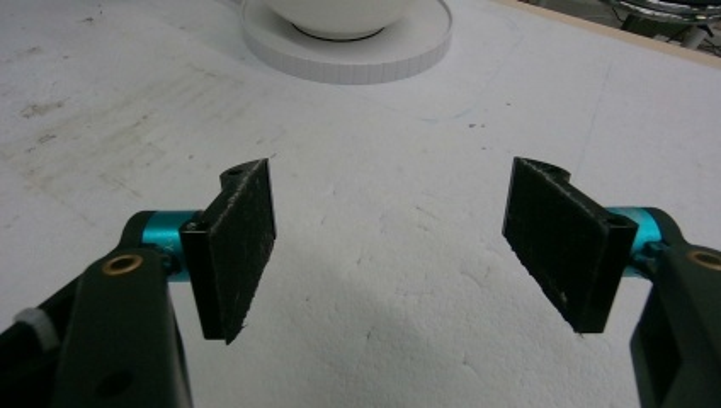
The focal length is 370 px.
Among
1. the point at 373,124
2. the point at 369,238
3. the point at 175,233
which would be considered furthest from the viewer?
the point at 373,124

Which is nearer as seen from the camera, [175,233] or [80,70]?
[175,233]

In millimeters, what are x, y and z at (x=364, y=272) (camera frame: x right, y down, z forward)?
(2, 30, 161)

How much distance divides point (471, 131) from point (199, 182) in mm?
158

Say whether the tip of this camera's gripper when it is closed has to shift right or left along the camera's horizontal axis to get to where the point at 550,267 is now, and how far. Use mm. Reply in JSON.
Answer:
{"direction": "right", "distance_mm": 38}

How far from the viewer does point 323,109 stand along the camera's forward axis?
0.760ft

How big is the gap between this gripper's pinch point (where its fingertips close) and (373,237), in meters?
0.06

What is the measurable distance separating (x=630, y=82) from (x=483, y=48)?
10.8 cm

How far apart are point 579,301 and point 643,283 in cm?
11.4

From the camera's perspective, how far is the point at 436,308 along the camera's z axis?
15.1 cm

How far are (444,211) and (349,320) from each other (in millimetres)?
73

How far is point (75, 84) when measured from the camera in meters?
0.24

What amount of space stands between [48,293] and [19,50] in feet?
0.71

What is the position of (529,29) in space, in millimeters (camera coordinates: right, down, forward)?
(146, -150, 316)

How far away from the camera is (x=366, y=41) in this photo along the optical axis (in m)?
0.26

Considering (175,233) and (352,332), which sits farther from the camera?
(352,332)

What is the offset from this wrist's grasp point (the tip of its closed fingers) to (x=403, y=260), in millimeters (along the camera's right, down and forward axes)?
(11, 19, 53)

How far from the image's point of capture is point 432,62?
0.884 ft

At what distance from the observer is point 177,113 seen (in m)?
0.22

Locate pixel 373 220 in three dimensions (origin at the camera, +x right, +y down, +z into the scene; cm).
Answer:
(0.6, 0.8, 17.9)

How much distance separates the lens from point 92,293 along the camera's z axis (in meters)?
0.06

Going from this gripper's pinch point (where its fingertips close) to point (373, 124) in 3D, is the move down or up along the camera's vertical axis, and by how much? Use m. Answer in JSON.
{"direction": "up", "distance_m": 0.054}

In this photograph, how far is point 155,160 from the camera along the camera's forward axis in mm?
198

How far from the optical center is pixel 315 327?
0.474 ft

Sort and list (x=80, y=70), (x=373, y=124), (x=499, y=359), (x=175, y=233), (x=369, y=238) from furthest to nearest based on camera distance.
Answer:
(x=80, y=70) → (x=373, y=124) → (x=369, y=238) → (x=499, y=359) → (x=175, y=233)

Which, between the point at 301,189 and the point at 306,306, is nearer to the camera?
the point at 306,306

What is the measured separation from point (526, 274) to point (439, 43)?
0.603 ft
